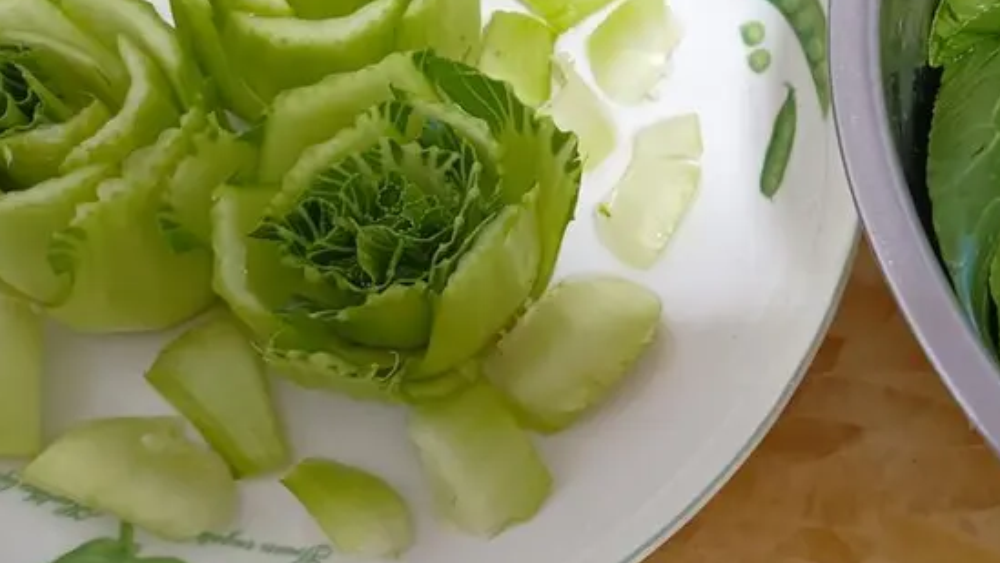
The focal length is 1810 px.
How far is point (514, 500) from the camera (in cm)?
34.6
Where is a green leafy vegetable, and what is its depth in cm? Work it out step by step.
Location: (392, 225)
Edges: (250, 330), (545, 119)
Size in the image = sqrt((545 - 250)^2 + (330 - 119)^2) = 363 px
Actual size ≈ 7.0 cm
Distance = focal length * actual size / size in the image = 1810 * 7.0 / 363 = 34.9 cm
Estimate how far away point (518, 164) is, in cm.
36.6
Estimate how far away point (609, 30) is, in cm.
40.7
